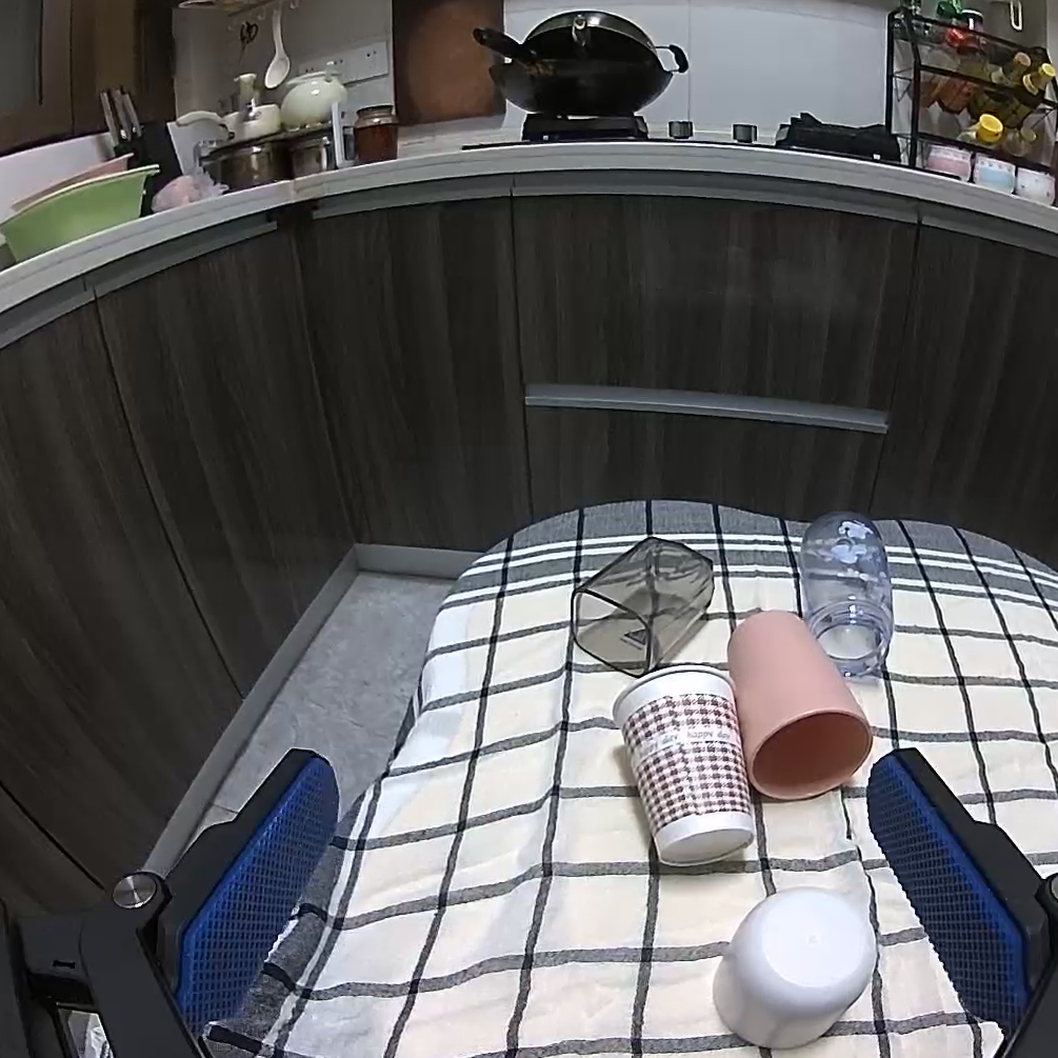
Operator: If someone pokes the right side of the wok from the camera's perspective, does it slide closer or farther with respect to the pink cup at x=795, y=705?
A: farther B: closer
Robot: A
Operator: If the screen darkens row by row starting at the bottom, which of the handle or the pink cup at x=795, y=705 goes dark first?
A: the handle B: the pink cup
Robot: B
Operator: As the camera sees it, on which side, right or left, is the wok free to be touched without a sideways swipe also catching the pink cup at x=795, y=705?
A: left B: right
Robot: A
